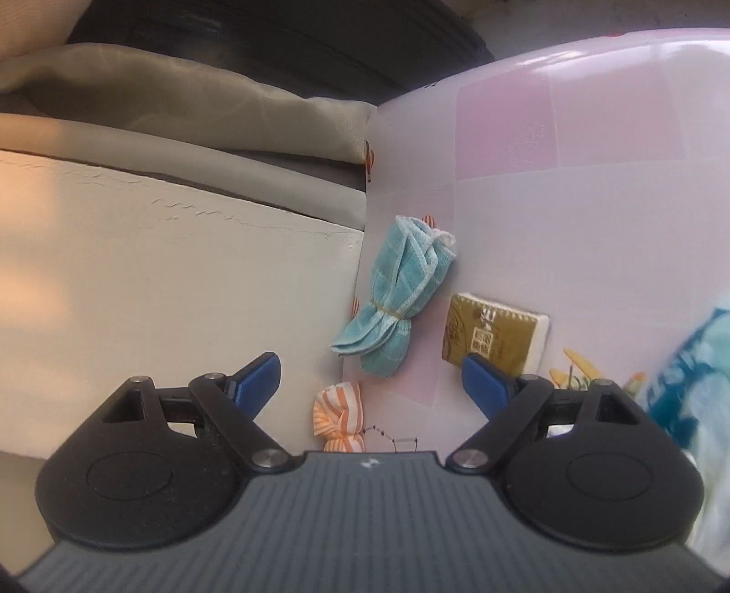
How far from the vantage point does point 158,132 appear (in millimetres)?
249

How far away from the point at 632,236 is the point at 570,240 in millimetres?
46

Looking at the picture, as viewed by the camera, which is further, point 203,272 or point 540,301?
point 203,272

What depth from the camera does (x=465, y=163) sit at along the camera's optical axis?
285 mm

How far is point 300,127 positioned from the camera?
30.7 centimetres

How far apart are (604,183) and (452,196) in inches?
5.45

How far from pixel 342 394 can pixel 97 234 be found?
0.283 metres

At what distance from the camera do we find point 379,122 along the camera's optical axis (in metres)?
0.385

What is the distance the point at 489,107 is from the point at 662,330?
22.9cm

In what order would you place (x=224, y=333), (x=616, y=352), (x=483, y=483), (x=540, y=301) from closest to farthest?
1. (x=483, y=483)
2. (x=616, y=352)
3. (x=540, y=301)
4. (x=224, y=333)

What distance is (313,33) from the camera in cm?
36.1

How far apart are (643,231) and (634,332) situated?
0.064 metres

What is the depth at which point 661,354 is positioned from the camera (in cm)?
14.9

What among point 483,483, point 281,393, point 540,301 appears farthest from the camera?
point 281,393

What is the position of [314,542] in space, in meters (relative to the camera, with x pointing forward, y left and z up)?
(0.038, 0.009, -0.038)

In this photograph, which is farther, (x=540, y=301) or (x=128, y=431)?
(x=540, y=301)

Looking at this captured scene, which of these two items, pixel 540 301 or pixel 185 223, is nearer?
pixel 540 301

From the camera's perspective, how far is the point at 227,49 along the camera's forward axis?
0.969 ft

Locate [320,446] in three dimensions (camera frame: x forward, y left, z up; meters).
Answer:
(0.390, 0.067, -0.208)

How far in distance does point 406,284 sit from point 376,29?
41.2 cm

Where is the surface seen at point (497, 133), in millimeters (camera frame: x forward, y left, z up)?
(258, -106, 126)

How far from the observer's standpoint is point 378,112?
15.54 inches

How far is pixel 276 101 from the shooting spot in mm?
281
